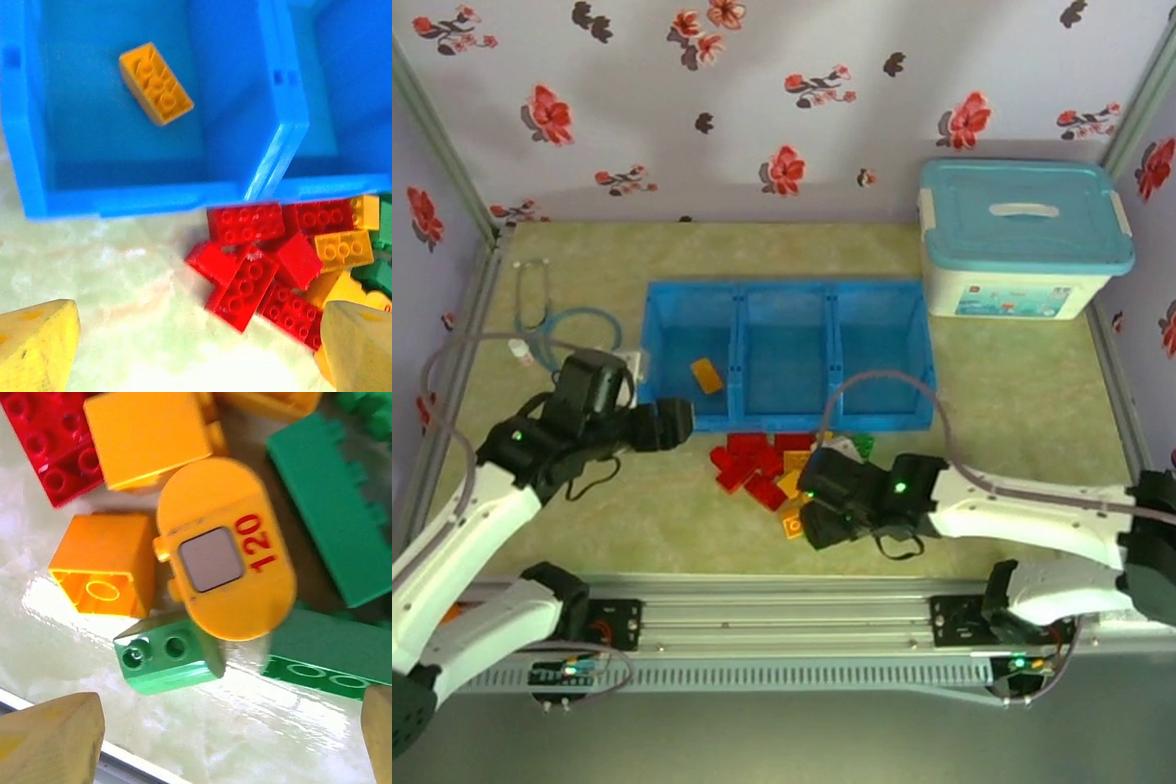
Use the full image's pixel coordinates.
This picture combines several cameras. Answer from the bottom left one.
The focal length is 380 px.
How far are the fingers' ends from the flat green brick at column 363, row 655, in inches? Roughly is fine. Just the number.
2
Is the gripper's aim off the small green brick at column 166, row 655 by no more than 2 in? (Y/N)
Y.
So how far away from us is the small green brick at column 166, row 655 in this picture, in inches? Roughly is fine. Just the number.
5
